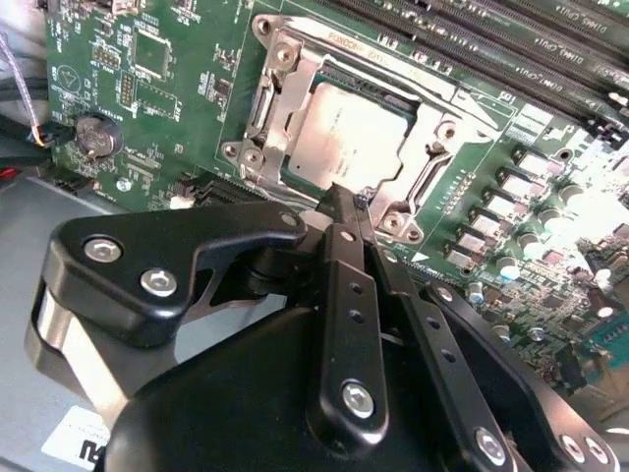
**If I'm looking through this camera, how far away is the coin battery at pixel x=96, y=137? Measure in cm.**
I'd say 18.9 centimeters.

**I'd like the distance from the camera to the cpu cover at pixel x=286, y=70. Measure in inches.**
It's about 6.0 inches away.

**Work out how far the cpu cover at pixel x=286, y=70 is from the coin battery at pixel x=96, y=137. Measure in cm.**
Close to 10.4 centimeters.

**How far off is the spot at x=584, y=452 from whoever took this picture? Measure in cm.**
Maybe 7.9 centimeters.

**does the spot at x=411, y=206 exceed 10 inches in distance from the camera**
no

